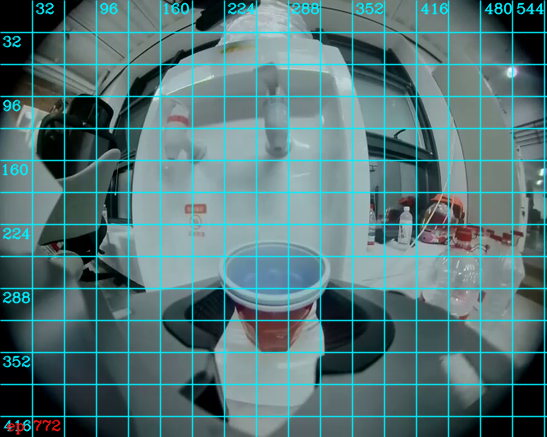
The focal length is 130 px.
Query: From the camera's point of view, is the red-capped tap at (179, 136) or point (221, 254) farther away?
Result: Given point (221, 254) and the red-capped tap at (179, 136), the farther one from the lens is point (221, 254).
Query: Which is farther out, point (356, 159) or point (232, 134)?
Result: Depth comparison of point (356, 159) and point (232, 134): the farther is point (232, 134).
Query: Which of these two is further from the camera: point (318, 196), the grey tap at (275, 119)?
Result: Of the pair point (318, 196) and the grey tap at (275, 119), the one farther out is point (318, 196).
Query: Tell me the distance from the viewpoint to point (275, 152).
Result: In camera coordinates, point (275, 152) has a depth of 14.3cm.
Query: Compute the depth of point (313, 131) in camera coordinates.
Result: The picture puts point (313, 131) at a depth of 13.8cm.
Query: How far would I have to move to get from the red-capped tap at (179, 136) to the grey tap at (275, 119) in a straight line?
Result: From the red-capped tap at (179, 136) to the grey tap at (275, 119) it is 10.3cm.
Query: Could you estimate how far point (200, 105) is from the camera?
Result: The camera is separated from point (200, 105) by 13.0cm.
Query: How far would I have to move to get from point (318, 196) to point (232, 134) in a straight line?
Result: The distance separating point (318, 196) and point (232, 134) is roughly 13.1cm.
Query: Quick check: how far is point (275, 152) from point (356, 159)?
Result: The Euclidean distance from point (275, 152) to point (356, 159) measures 9.1cm.
